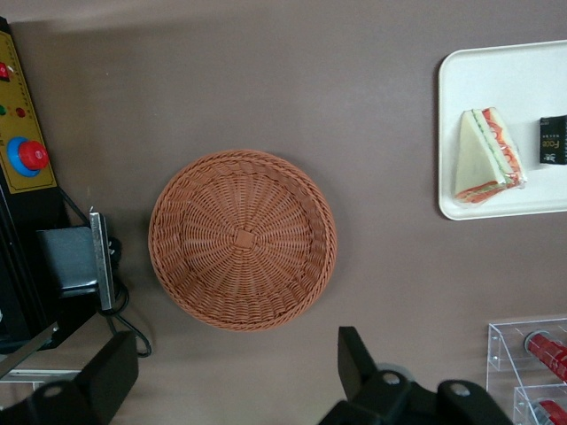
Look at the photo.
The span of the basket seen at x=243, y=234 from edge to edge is 11.4 in.
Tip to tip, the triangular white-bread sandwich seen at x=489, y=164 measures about 5.5 in.
